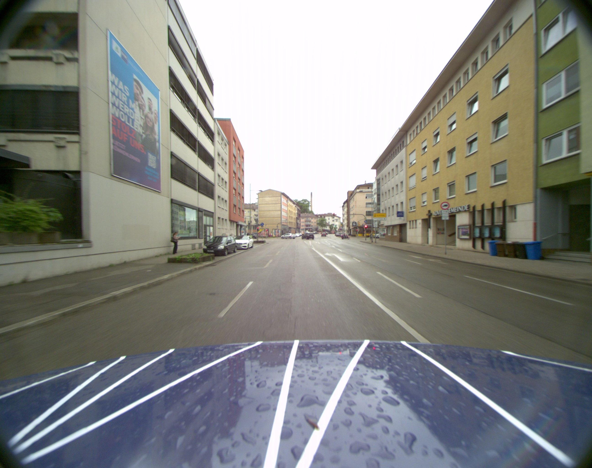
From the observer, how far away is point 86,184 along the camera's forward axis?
8.62 metres

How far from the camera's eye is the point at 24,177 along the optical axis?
7268 millimetres

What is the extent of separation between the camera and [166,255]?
569 inches

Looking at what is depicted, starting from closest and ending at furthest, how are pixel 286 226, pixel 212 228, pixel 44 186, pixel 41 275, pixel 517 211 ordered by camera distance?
pixel 41 275, pixel 44 186, pixel 517 211, pixel 212 228, pixel 286 226

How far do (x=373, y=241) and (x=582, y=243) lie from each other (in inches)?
1102

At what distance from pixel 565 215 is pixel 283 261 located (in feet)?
49.0

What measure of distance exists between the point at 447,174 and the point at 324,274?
18.0 meters

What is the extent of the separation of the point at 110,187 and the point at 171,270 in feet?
16.1

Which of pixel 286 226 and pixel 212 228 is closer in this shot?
pixel 212 228

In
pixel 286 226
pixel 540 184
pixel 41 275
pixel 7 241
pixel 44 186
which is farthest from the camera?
pixel 286 226

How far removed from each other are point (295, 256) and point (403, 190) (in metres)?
22.8

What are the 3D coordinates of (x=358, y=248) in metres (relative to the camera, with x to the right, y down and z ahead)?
(6.62, 1.33, 22.30)

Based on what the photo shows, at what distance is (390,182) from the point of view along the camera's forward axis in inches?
1368

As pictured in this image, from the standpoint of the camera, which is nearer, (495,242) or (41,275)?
(41,275)

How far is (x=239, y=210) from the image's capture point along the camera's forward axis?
37.3 m

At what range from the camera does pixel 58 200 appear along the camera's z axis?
8.07 meters

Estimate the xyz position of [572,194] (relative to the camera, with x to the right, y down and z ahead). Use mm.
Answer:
(14187, -2170, 10704)

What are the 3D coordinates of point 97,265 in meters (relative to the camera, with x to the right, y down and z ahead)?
(-8.72, 1.26, 9.07)

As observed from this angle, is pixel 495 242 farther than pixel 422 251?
No

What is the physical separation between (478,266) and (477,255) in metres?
5.09

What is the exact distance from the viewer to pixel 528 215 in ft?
38.0

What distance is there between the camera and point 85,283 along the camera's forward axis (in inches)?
280

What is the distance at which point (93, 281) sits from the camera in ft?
24.0
